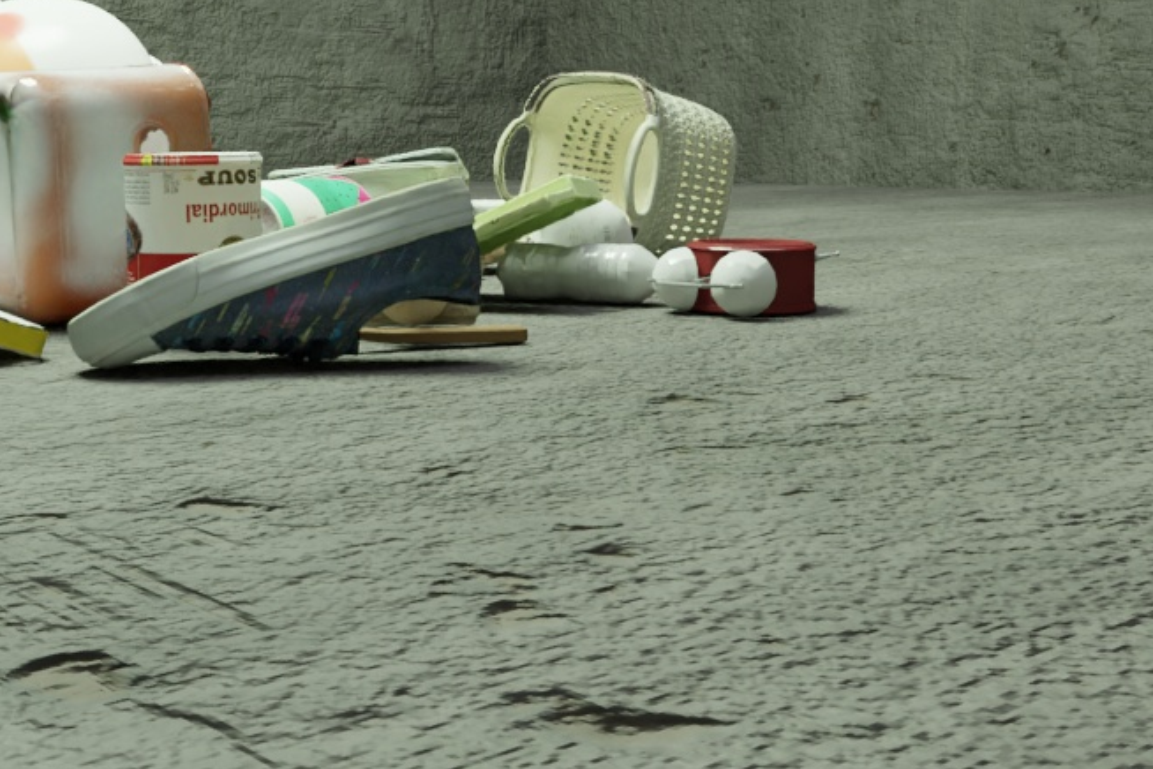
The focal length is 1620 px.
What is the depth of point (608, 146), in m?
1.50
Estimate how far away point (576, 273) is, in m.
1.17
